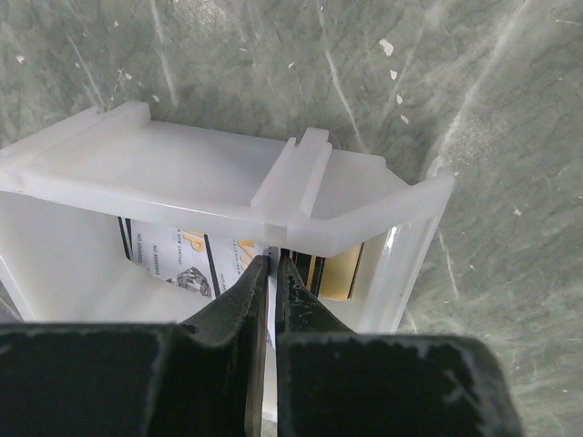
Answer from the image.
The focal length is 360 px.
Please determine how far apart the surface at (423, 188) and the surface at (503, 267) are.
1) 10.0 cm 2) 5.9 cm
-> 1
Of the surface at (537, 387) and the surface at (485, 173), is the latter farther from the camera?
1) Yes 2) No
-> 2
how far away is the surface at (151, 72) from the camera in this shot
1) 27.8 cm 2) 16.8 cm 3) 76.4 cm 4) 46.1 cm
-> 2
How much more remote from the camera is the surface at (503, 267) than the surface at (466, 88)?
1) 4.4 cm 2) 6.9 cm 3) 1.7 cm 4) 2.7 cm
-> 1
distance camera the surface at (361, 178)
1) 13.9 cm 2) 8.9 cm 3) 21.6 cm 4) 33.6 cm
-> 1
